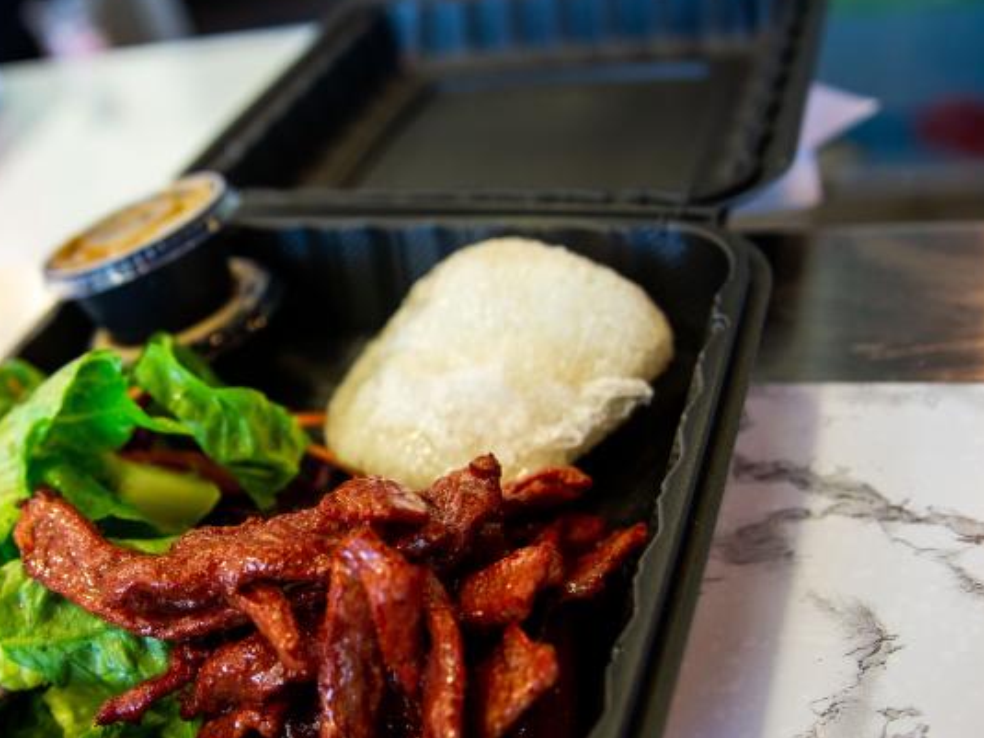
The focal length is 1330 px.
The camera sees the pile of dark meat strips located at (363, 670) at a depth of 305 millimetres.
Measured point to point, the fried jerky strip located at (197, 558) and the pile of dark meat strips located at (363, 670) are 51 millimetres apart.
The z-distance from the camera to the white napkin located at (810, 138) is 557 millimetres.
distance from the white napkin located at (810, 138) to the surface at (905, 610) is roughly 281 millimetres
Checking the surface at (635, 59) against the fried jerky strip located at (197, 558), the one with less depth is the fried jerky strip located at (197, 558).
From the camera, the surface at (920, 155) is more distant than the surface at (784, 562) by 221 millimetres.
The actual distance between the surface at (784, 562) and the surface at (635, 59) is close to 343 millimetres.
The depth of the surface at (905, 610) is 339 millimetres.
